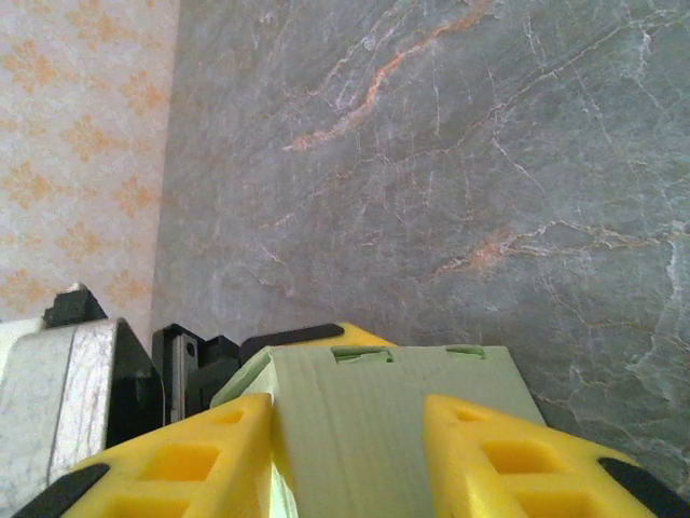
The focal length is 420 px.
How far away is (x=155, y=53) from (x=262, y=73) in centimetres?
33.2

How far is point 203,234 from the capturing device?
444 mm

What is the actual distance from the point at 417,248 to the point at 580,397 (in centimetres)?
8.9

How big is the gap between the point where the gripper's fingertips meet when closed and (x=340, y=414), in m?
0.003

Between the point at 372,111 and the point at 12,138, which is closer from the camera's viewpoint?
the point at 372,111

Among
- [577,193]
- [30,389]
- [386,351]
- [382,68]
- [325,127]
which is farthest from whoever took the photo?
[325,127]

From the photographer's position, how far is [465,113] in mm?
176

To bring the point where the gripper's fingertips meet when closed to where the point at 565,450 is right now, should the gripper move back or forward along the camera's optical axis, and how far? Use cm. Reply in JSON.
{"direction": "back", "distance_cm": 2.7}

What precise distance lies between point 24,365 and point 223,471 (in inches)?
2.36

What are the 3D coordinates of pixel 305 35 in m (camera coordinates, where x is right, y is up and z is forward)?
(-0.029, 0.149, 0.283)

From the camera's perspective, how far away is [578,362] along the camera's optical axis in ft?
0.448

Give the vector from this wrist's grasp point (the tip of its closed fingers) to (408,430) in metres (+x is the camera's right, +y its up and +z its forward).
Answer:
(0.014, -0.007, 0.008)

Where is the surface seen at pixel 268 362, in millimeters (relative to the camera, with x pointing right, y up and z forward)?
(-18, -24, 97)

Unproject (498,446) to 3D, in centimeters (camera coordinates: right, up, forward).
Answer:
(2.5, -3.2, 7.1)

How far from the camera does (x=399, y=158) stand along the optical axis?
20.7cm

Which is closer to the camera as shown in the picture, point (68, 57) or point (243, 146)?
point (243, 146)

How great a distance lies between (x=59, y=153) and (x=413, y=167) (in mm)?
536

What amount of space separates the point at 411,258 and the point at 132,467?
0.152 m

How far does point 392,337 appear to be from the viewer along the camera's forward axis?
207 mm

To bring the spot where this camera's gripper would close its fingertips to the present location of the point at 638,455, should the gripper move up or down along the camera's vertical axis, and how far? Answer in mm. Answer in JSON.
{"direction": "down", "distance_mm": 23}

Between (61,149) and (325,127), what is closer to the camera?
(325,127)

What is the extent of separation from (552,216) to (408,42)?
0.380 feet

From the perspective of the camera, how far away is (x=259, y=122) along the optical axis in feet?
1.109

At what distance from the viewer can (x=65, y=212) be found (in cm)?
55.9

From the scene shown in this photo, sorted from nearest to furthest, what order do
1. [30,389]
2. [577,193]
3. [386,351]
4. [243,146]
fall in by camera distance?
[30,389] < [386,351] < [577,193] < [243,146]

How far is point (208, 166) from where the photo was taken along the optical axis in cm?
43.6

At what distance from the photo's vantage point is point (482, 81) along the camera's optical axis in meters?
0.169
